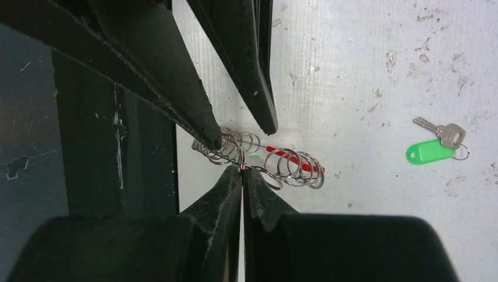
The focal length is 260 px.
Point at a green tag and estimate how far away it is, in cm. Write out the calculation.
Position in the image: (427, 152)
Edges: (406, 157), (446, 148)
Apparent size = √((446 - 406)² + (157 - 148)²) = 41 px
True size ≈ 4.1 cm
Distance = focal length × true size / apparent size = 260 × 4.1 / 41 = 26.0 cm
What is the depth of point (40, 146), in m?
0.297
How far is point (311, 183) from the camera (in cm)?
28.1
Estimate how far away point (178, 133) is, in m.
0.283
